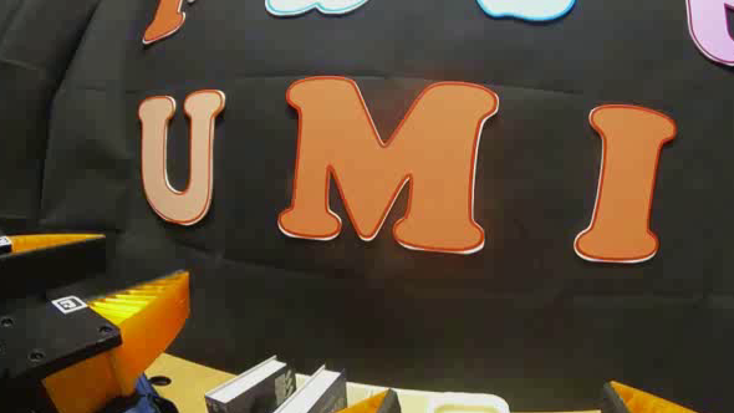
Operator: whether the spot at 270,411 is farther from the viewer than the spot at 414,117
[1] No
[2] Yes
Robot: 1
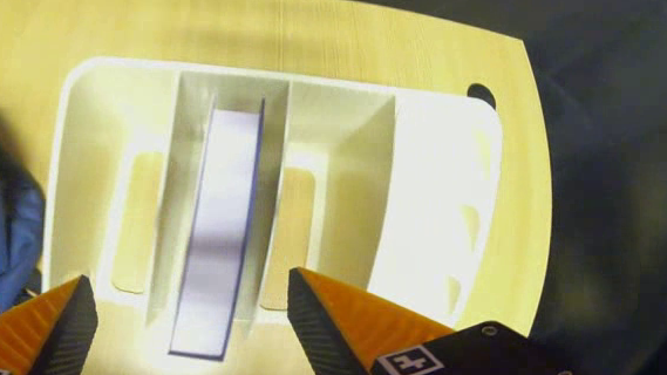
Operator: whether the white bookshelf at 429,185 is farther from the viewer than the spot at 1,347
[1] No
[2] Yes
Robot: 2
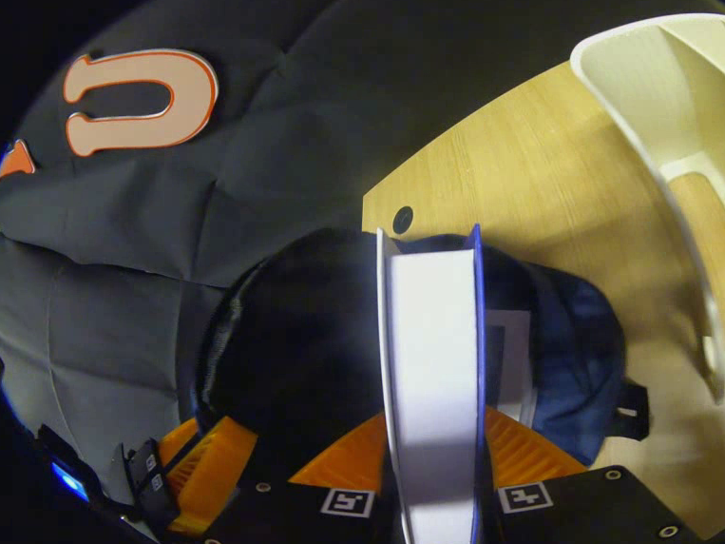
Operator: whether the spot at 394,226 is farther from the viewer than the spot at 633,218
[1] No
[2] Yes
Robot: 2
